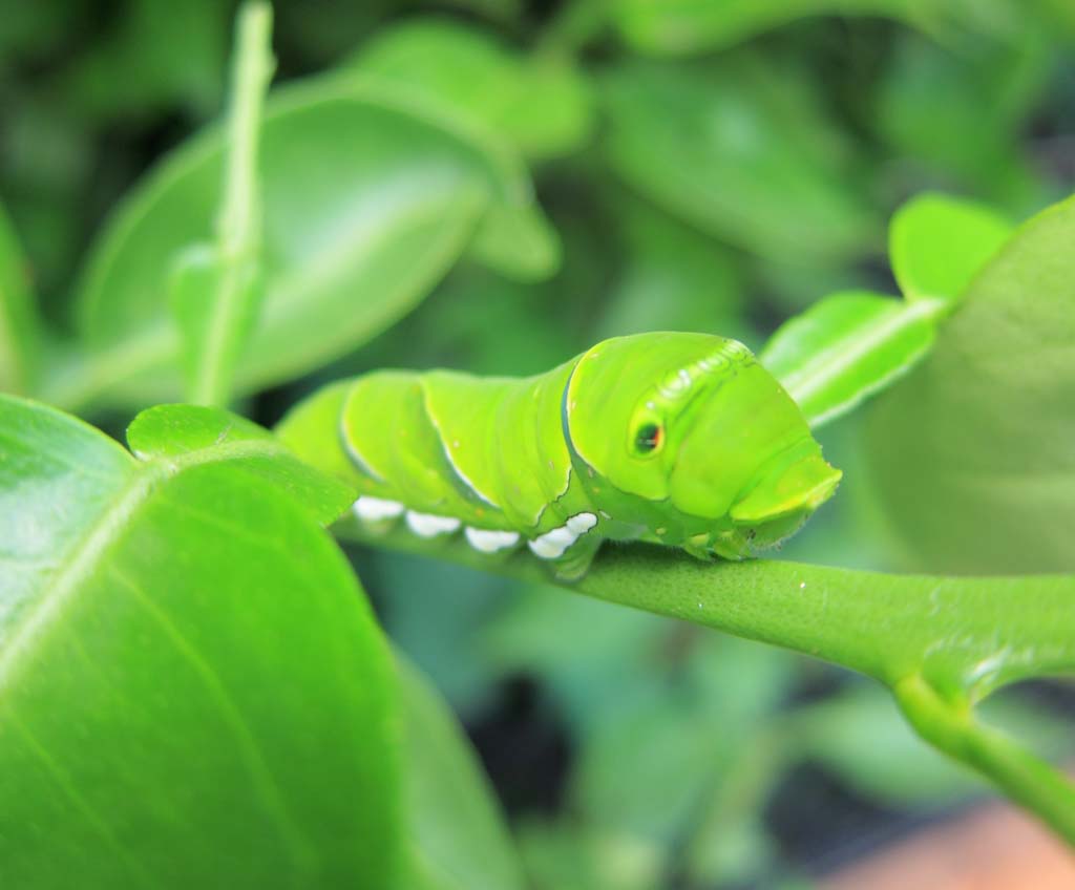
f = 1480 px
Input: Work out how far the glossy green leaf at [316, 237] is from the camera's viewpoint. Tell me briefly.
Output: About 14.1 centimeters from the camera.
